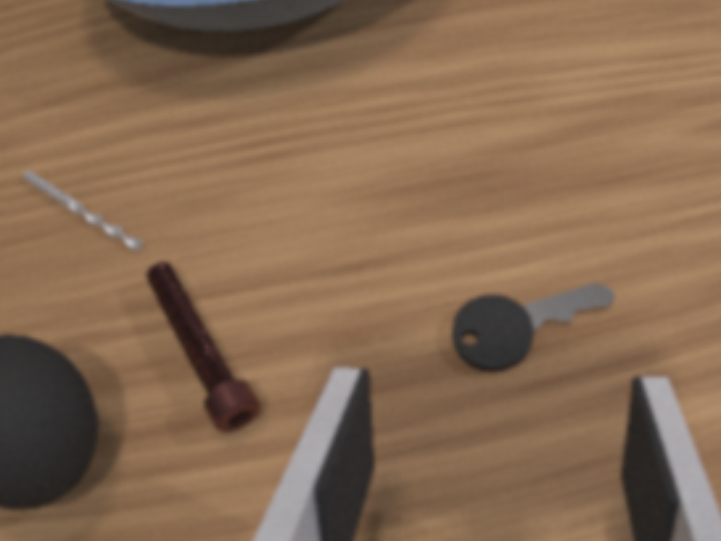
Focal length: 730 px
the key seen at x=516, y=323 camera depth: 0.174 m
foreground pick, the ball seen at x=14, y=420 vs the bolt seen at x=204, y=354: The ball
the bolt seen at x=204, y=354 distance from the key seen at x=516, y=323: 0.075 m
